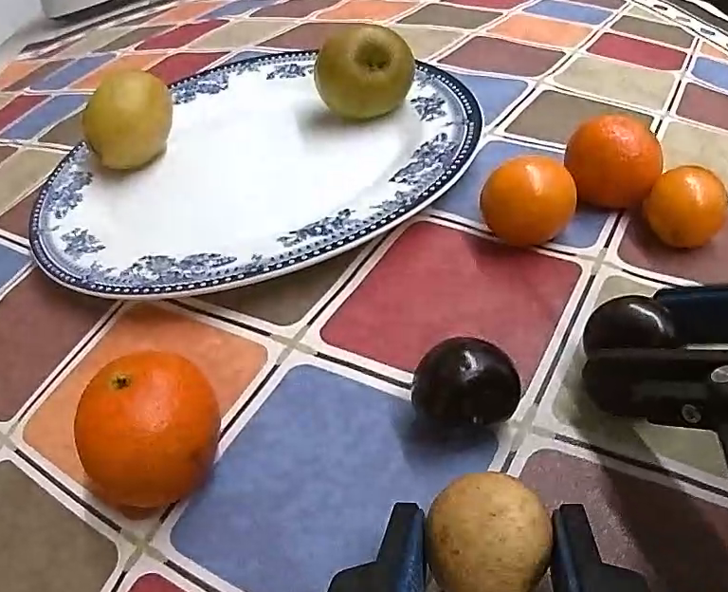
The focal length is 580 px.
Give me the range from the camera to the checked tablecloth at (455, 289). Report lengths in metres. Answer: around 0.190 metres
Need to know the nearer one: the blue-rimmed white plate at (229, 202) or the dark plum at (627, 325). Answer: the dark plum
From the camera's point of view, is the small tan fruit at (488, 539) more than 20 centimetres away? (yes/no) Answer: no
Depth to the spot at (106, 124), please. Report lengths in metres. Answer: around 0.252 metres
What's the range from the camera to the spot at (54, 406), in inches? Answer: around 6.9 inches
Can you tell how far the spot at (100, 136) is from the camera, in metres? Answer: around 0.254 metres
